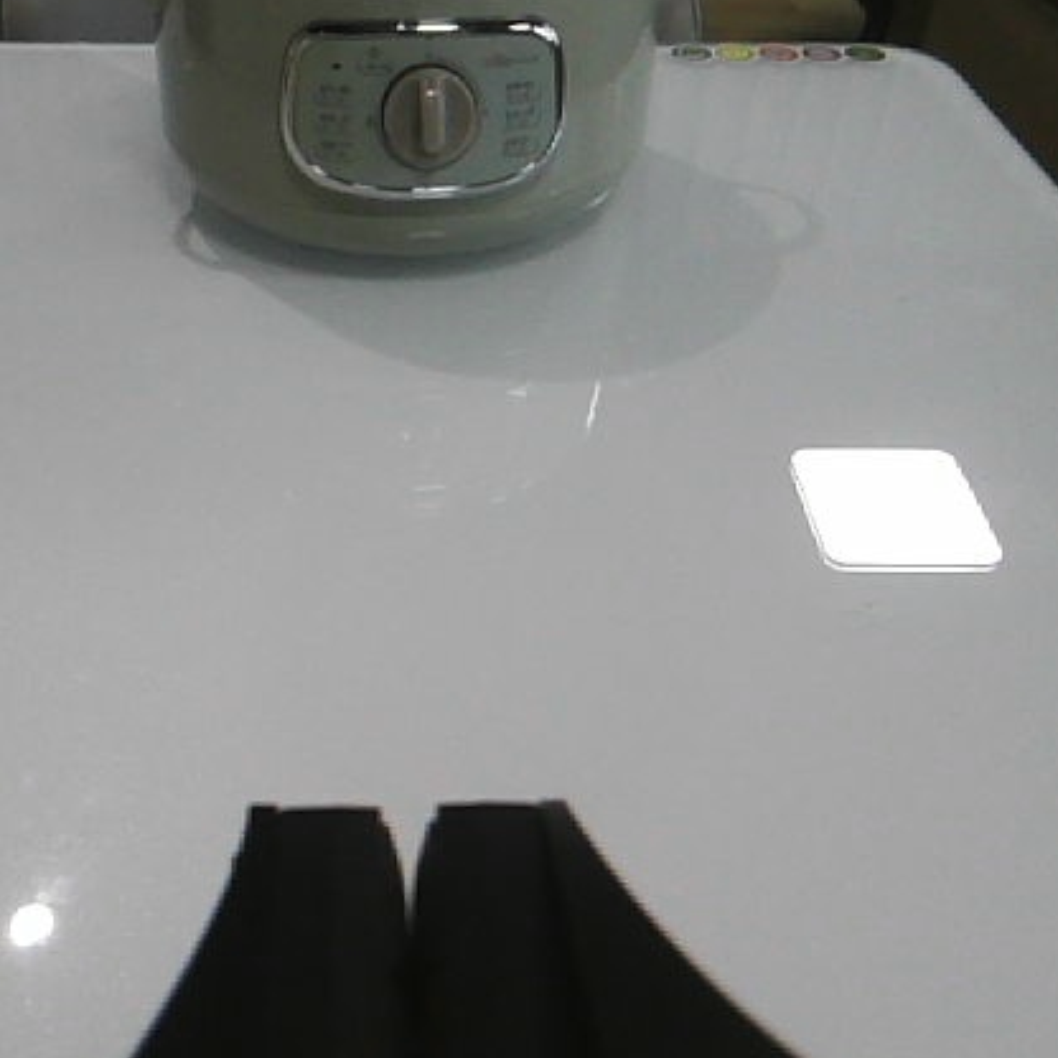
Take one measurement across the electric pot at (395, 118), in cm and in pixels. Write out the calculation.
Actual span ~ 22.8 cm
Opposite edges: (166, 116), (644, 116)
Span in the image = 644 - 166 = 478 px
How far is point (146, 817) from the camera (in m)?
0.37
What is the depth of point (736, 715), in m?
0.40
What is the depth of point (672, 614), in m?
0.43
